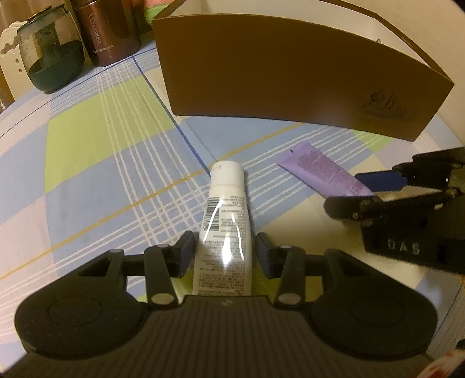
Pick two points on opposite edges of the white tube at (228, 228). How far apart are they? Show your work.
Real size ≈ 3.6 cm
Opposite edges: (200, 227), (251, 229)
Size in pixels = √((251 − 200)² + (229 − 227)²) = 51 px
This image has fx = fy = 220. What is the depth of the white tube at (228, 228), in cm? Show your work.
Distance from the camera = focal length × real size / size in pixels = 220 × 3.6 / 51 = 15.5 cm
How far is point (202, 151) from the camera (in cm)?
21.0
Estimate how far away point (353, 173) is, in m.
0.196
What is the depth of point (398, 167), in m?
0.136
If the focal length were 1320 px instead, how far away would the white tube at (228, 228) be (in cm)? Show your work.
Distance from the camera = focal length × real size / size in pixels = 1320 × 3.6 / 51 = 93.2 cm
